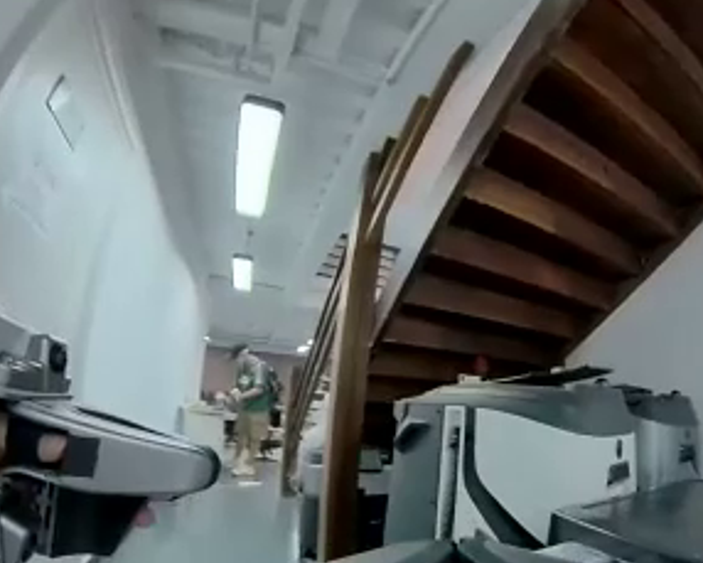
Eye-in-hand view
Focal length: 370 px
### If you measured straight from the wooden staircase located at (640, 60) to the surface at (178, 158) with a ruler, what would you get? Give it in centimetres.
275

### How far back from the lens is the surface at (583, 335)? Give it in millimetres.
1864

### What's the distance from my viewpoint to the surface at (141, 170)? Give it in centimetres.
211

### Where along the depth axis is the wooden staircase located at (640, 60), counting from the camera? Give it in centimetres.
101

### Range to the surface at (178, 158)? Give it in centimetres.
268

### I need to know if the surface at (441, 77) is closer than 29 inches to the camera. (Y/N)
N

